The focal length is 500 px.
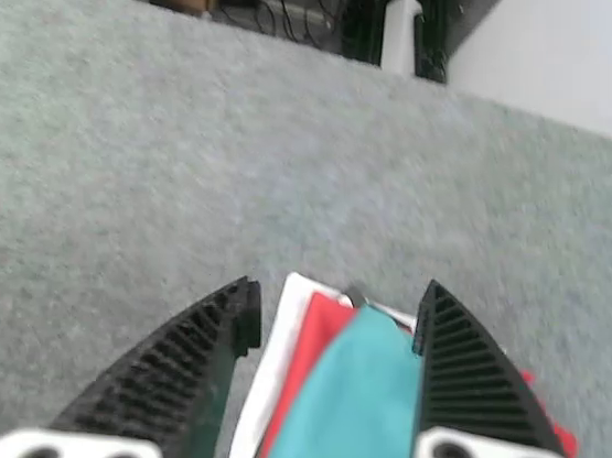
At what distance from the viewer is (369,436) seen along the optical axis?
28.0 centimetres

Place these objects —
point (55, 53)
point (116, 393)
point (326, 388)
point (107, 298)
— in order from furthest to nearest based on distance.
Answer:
point (55, 53)
point (107, 298)
point (326, 388)
point (116, 393)

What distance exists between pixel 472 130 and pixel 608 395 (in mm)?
227

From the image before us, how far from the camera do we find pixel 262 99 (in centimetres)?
39.2

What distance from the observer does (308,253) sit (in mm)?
364

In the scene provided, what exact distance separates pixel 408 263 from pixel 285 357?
0.12m

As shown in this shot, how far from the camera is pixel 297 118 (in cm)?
39.4

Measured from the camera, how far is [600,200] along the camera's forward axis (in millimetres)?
430

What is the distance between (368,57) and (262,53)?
894 millimetres

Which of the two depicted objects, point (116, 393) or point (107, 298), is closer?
point (116, 393)

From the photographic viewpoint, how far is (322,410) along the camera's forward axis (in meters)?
0.28

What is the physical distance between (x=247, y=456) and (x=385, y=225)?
0.19 meters

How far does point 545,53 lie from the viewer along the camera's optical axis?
76.0cm

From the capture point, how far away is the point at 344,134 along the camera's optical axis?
399mm

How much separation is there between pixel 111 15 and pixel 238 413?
312 mm

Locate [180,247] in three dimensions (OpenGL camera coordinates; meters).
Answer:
(-0.087, -0.013, -0.346)

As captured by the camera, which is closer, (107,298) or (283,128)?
(107,298)

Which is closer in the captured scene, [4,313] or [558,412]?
[4,313]

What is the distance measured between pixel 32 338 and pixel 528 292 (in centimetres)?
35.1

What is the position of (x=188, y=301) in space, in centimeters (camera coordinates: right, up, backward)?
(-7.9, -4.8, -33.6)

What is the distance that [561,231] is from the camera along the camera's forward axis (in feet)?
1.36

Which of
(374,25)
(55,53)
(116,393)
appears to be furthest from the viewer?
(374,25)

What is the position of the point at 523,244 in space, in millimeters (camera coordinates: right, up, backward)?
(172, -13, -404)
